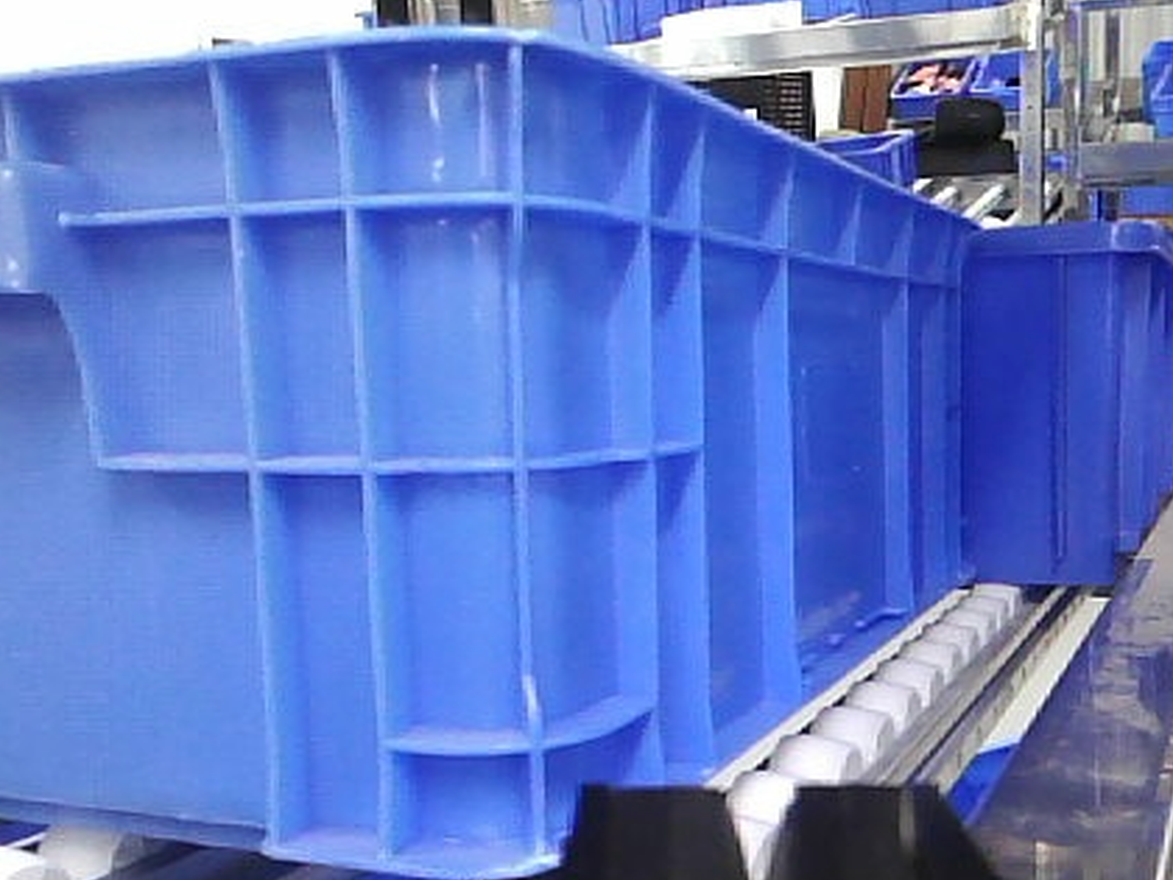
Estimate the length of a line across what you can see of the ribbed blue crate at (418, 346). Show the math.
Physical span ≈ 16.3 cm
Endpoints: (418, 32), (418, 873)
Apparent span = 873 − 32 = 841 px
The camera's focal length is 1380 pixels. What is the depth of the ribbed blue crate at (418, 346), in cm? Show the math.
Depth = focal length × physical span / apparent span = 1380 × 16.3 / 841 = 26.7 cm
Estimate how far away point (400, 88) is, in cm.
26.2
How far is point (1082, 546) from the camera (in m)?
0.66
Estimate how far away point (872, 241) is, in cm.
47.0
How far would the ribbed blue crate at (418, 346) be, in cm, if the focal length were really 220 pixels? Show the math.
Depth = focal length × physical span / apparent span = 220 × 16.3 / 841 = 4.3 cm
